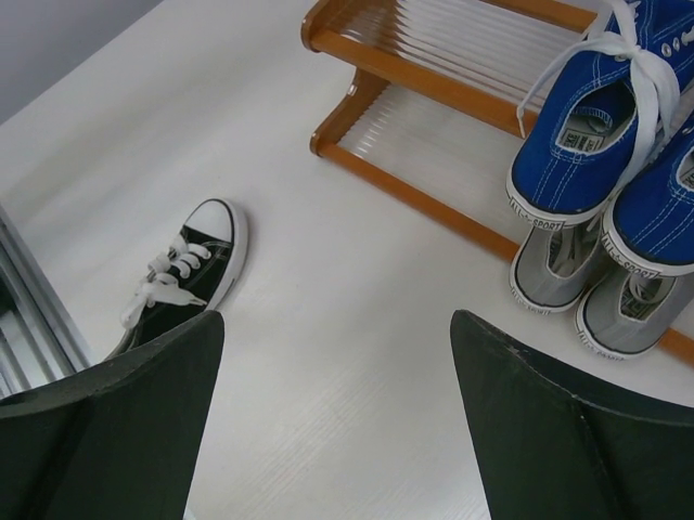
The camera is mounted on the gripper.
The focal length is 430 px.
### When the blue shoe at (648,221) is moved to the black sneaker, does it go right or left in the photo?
Left

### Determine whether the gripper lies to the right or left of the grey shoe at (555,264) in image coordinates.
Left

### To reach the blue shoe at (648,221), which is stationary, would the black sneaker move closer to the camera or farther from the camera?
Closer

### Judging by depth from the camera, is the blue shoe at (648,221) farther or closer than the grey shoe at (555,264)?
Closer

